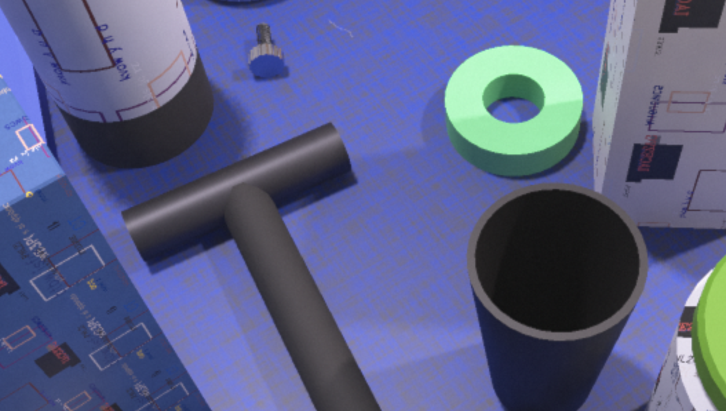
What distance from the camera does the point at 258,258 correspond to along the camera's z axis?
1.543 ft

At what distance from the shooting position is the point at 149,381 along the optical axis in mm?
394

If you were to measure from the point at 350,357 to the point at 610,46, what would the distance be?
0.179 metres

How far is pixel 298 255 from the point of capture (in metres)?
0.474

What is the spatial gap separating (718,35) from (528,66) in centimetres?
16.0

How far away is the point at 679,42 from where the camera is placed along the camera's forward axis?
14.71 inches

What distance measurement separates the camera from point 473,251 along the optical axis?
1.200 feet

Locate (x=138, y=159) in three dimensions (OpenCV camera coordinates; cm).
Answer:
(-11.4, -2.4, 52.8)

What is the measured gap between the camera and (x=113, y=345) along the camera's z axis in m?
0.362

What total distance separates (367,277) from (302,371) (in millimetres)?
64

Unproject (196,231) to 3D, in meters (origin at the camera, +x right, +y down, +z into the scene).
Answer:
(-0.080, 0.012, 0.492)

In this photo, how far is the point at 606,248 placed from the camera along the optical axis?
1.270 ft

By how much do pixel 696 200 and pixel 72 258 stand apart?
284mm

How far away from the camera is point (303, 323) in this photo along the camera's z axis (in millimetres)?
448
